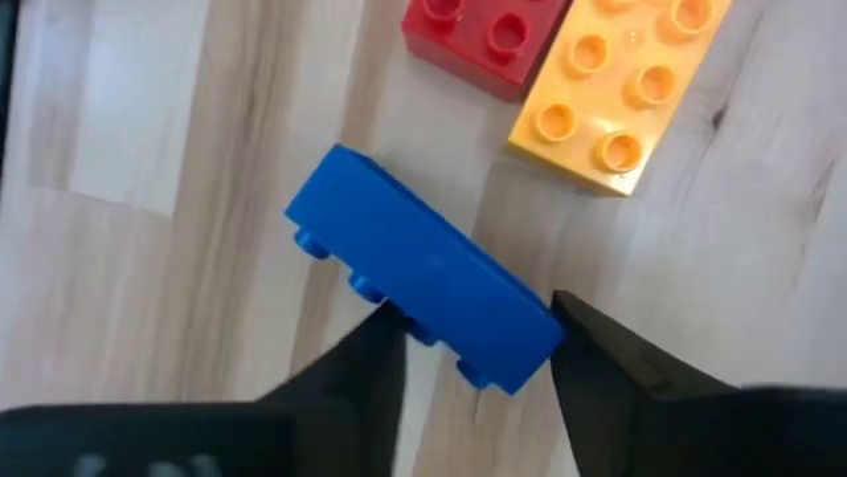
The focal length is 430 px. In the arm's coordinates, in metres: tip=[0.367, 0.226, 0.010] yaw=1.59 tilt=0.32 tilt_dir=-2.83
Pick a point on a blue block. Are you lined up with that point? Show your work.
Blue block: pixel (410, 285)
Where the gripper would land: (470, 313)
Error right in the image ≈ -0.013 m
Error up in the image ≈ 0.010 m
Image right, in the arm's axes = (cos(yaw), sin(yaw)) = (cos(1.59), sin(1.59)) = (-0.019, 1.000)
Image up, in the arm's axes = (-sin(yaw), cos(yaw)) = (-1.000, -0.019)
Move = error right × image right + error up × image up = -0.013 × (-0.019, 1.000) + 0.010 × (-1.000, -0.019) = (-0.010, -0.013) m
Target = tip + move = (0.367, 0.226) + (-0.010, -0.013) = (0.357, 0.213) m
Distance to move = √((-0.010)² + (-0.013)²) = 0.016 m
Lined up (within 0.02 m)? 0.016 < 0.02, so yes
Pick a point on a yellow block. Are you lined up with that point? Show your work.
Yellow block: pixel (622, 86)
Where the gripper would land: (470, 313)
Error right in the image ≈ 0.032 m
Error up in the image ≈ 0.052 m
Image right, in the arm's axes = (cos(yaw), sin(yaw)) = (cos(1.59), sin(1.59)) = (-0.019, 1.000)
Image up, in the arm's axes = (-sin(yaw), cos(yaw)) = (-1.000, -0.019)
Move = error right × image right + error up × image up = 0.032 × (-0.019, 1.000) + 0.052 × (-1.000, -0.019) = (-0.053, 0.031) m
Target = tip + move = (0.367, 0.226) + (-0.053, 0.031) = (0.314, 0.257) m
Distance to move = √((-0.053)² + 0.031²) = 0.061 m
Lined up (within 0.02 m)? 0.061 ≥ 0.02, so no
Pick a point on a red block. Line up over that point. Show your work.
Red block: pixel (483, 33)
Where the gripper would land: (470, 313)
Error right in the image ≈ 0.002 m
Error up in the image ≈ 0.065 m
Image right, in the arm's axes = (cos(yaw), sin(yaw)) = (cos(1.59), sin(1.59)) = (-0.019, 1.000)
Image up, in the arm's axes = (-sin(yaw), cos(yaw)) = (-1.000, -0.019)
Move = error right × image right + error up × image up = 0.002 × (-0.019, 1.000) + 0.065 × (-1.000, -0.019) = (-0.065, 0.001) m
Target = tip + move = (0.367, 0.226) + (-0.065, 0.001) = (0.302, 0.227) m
Distance to move = √((-0.065)² + 0.001²) = 0.065 m
Lined up already (within 0.02 m)? 0.065 ≥ 0.02, so no
